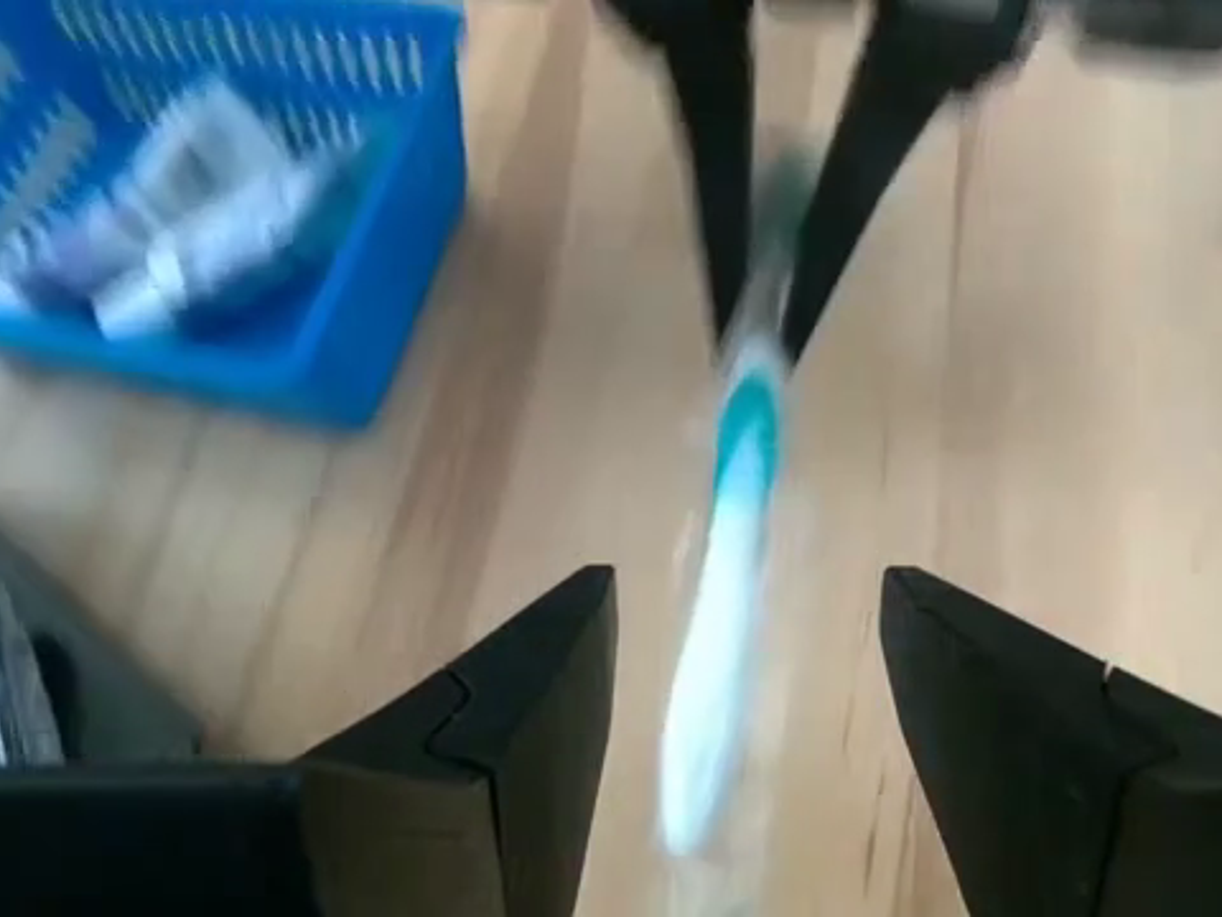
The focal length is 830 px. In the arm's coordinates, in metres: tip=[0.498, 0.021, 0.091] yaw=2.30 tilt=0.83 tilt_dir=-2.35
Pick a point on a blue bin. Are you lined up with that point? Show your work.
Blue bin: pixel (14, 87)
Where the gripper would land, going straight down: (751, 731)
Offset right in the image ≈ -0.206 m
Offset up in the image ≈ 0.173 m
Image right, in the arm's axes = (cos(yaw), sin(yaw)) = (cos(2.30), sin(2.30)) = (-0.666, 0.746)
Image up, in the arm's axes = (-sin(yaw), cos(yaw)) = (-0.746, -0.666)
Move = offset right * image right + offset up * image up = -0.206 * (-0.666, 0.746) + 0.173 * (-0.746, -0.666) = (0.008, -0.269) m
New position = tip + move = (0.498, 0.021) + (0.008, -0.269) = (0.506, -0.248) m
Length of the move = sqrt(0.008^2 + (-0.269)^2) = 0.269 m
Lined up (within 0.02 m)? 0.269 >= 0.02, so no
